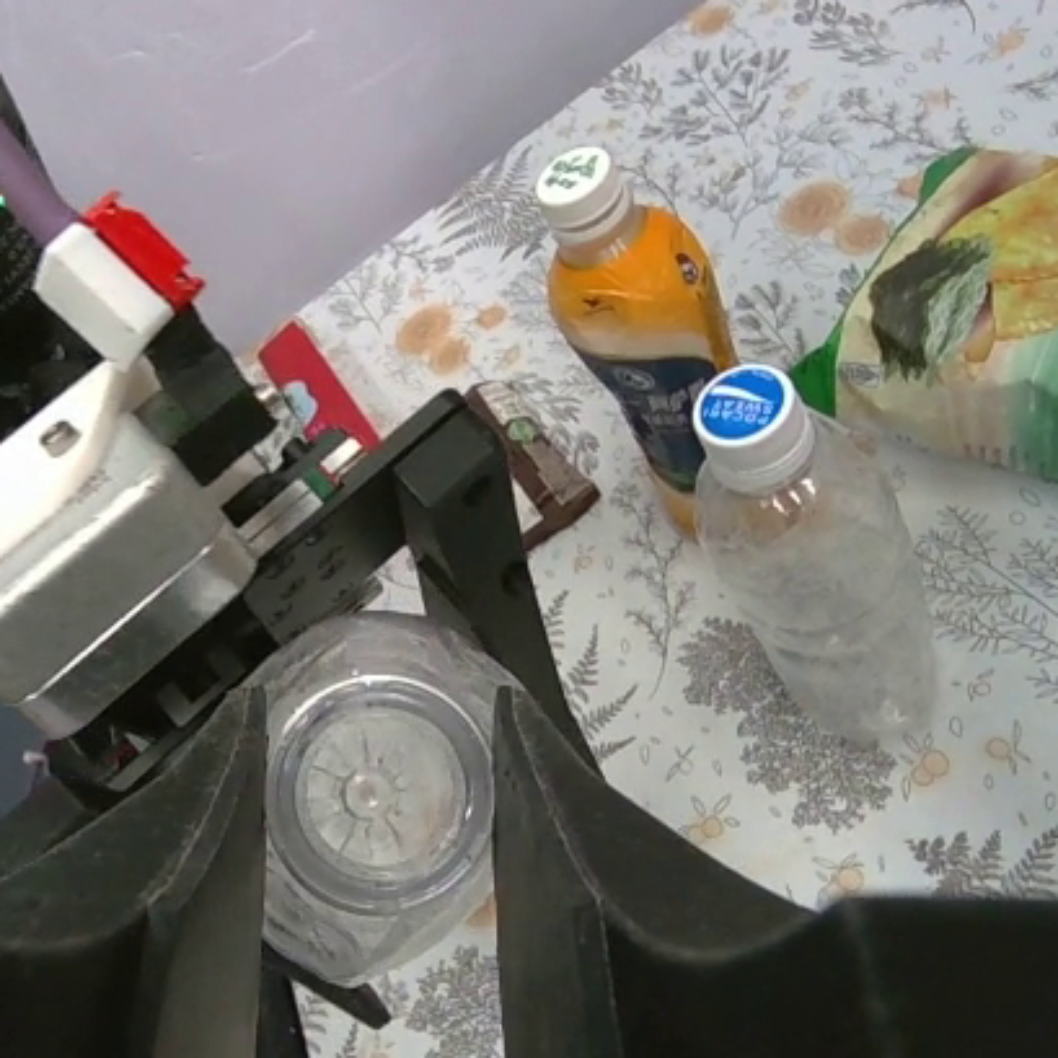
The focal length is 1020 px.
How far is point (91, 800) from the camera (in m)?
0.187
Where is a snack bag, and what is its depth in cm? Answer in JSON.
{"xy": [1033, 329], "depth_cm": 37.8}
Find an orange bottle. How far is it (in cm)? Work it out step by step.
Pixel: (637, 309)
Edges: (587, 366), (716, 290)
Apparent size = sqrt((716 - 587)^2 + (366 - 290)^2) = 150 px
Actual size ≈ 5.7 cm
Depth = focal length * actual size / apparent size = 1020 * 5.7 / 150 = 38.8 cm
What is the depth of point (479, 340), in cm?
68.9
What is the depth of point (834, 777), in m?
0.435
